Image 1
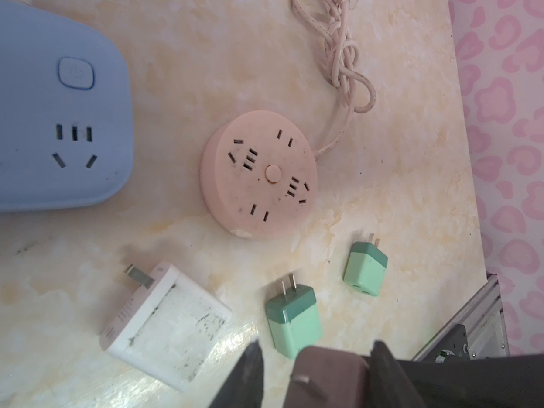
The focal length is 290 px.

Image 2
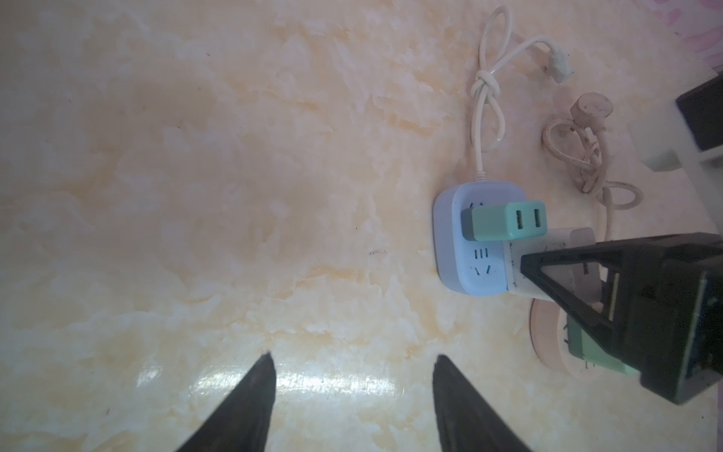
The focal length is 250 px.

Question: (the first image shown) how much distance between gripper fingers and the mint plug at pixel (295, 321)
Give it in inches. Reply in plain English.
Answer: That's about 6.4 inches.

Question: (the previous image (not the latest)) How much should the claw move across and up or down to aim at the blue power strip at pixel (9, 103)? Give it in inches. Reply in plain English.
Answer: Move the gripper 5.9 inches to the left and 2.4 inches up.

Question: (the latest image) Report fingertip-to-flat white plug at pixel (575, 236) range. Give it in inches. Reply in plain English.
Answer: 7.9 inches.

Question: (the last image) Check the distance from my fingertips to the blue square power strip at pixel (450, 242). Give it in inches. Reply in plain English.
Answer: I estimate 6.3 inches.

